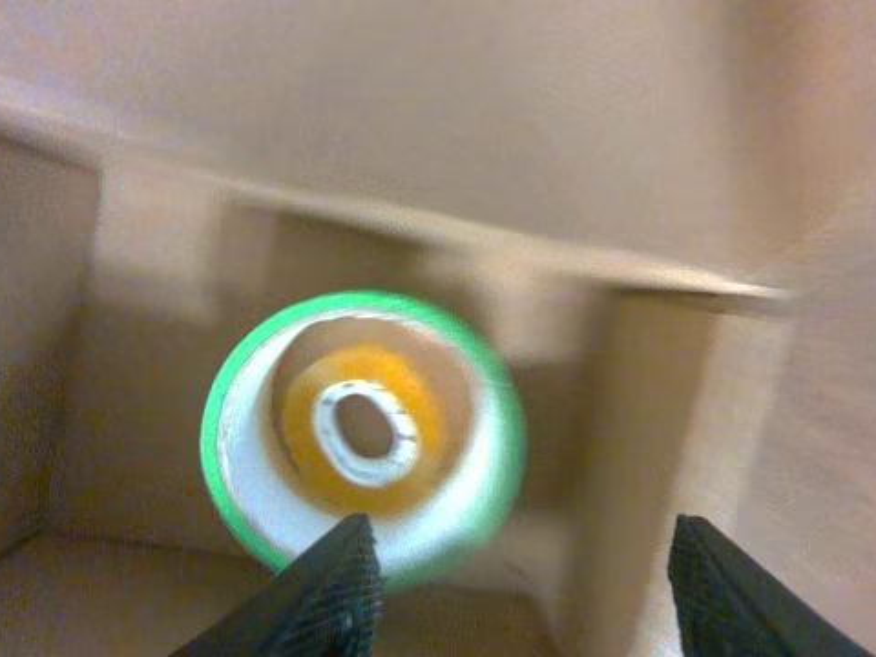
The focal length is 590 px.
Compare the depth of the green tape roll at pixel [274, 521] and the yellow tape roll at pixel [360, 364]; which is closer to the camera? Reply in plain English.
Measured from the camera, the closer of the green tape roll at pixel [274, 521] and the yellow tape roll at pixel [360, 364] is the green tape roll.
Quick check: the yellow tape roll at pixel [360, 364] wider than 1 inch?
yep
